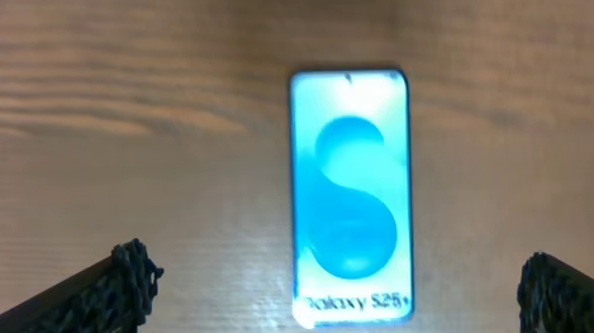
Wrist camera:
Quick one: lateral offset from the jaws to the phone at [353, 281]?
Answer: Right 1.1 centimetres
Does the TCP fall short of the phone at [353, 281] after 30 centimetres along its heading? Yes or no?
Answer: No
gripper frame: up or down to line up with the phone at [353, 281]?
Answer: Down
